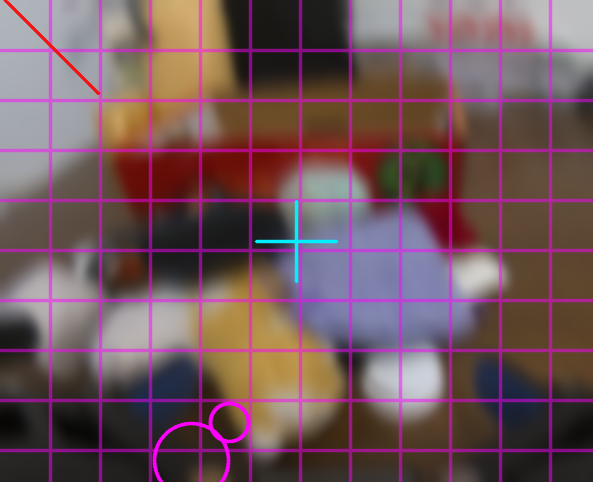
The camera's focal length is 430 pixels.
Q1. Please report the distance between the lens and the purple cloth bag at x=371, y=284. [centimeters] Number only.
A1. 20.9

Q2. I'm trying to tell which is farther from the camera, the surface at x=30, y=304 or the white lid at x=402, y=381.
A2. surface at x=30, y=304

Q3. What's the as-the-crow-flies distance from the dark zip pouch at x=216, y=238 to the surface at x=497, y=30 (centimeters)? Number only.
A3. 66.0

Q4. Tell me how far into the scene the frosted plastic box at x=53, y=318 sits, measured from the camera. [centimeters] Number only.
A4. 23.5

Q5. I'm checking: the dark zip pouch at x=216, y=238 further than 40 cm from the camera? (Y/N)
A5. N

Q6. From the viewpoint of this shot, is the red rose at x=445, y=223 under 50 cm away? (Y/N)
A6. Y

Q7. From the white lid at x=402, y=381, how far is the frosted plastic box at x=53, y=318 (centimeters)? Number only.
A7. 21.0

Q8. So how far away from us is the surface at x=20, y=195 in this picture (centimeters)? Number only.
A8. 119.8

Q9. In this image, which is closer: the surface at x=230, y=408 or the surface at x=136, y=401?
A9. surface at x=136, y=401

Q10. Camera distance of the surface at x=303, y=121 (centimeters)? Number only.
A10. 56.6

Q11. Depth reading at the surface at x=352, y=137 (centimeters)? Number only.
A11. 32.2

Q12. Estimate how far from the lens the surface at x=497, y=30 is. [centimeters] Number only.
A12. 60.1

